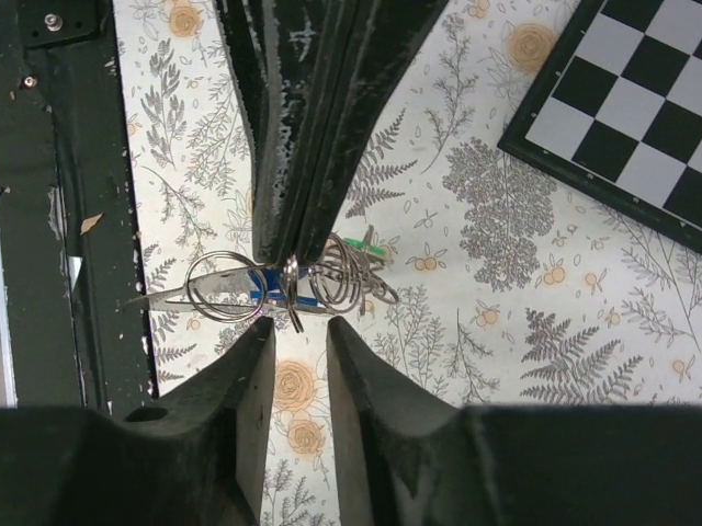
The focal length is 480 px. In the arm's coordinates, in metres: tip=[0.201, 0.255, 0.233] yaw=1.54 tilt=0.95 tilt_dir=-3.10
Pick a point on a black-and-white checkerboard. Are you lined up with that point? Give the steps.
Black-and-white checkerboard: pixel (638, 119)
Where the gripper would land if it went straight down: (334, 313)
Gap right in the picture ~ 0.222 m
Gap up in the picture ~ 0.139 m
Picture right, in the arm's axes = (cos(yaw), sin(yaw)) = (cos(1.54), sin(1.54)) = (0.031, 1.000)
Picture up, in the arm's axes = (-sin(yaw), cos(yaw)) = (-1.000, 0.031)
Move = gap right * picture right + gap up * picture up = 0.222 * (0.031, 1.000) + 0.139 * (-1.000, 0.031) = (-0.132, 0.226) m
Target = tip + move = (0.201, 0.255) + (-0.132, 0.226) = (0.069, 0.481) m
Length of the move = sqrt((-0.132)**2 + 0.226**2) = 0.262 m
Lined up (within 0.02 m)? 0.262 >= 0.02, so no
